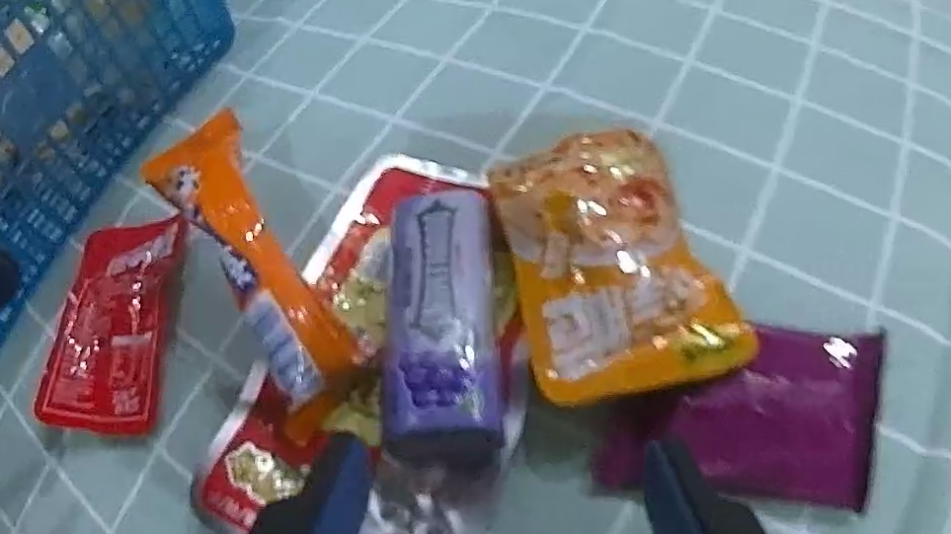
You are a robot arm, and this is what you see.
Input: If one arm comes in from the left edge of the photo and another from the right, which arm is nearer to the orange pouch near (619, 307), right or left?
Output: right
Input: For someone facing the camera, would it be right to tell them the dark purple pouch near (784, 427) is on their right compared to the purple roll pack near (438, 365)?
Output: no
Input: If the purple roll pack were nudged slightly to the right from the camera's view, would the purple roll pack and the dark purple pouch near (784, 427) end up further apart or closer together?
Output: closer together
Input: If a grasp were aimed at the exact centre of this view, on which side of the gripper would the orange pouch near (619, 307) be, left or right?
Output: right
